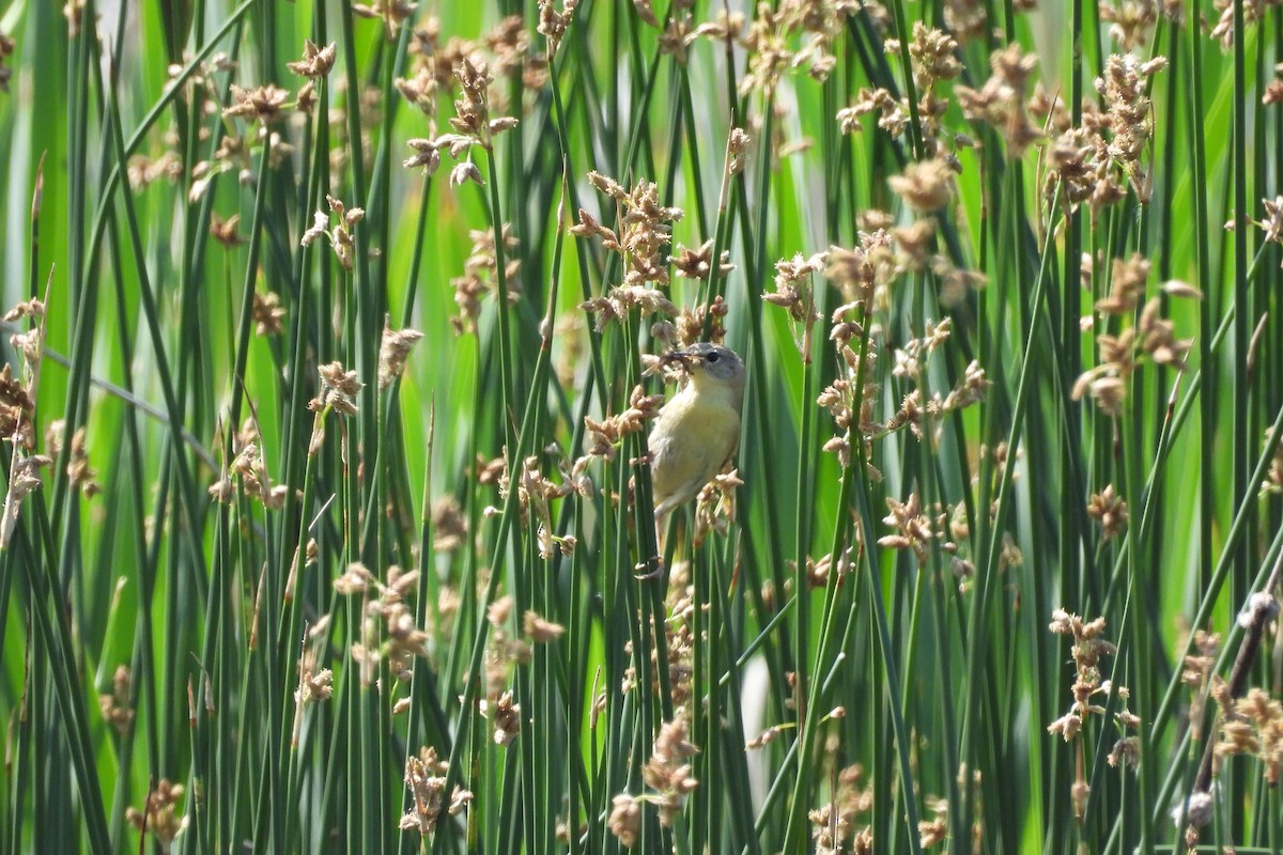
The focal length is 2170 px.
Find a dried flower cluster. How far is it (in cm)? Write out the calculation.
Position in the image: (1085, 696)
Opposite edges: (1076, 615), (1080, 817)
Span in pixels = sqrt((1080 - 1076)**2 + (817 - 615)**2) = 202 px
Real span ~ 8.3 cm
Depth = focal length * real span / span in pixels = 2170 * 8.3 / 202 = 89.2 cm
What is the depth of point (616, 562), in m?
0.936
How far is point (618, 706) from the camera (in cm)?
97.1
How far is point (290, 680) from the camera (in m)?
0.918
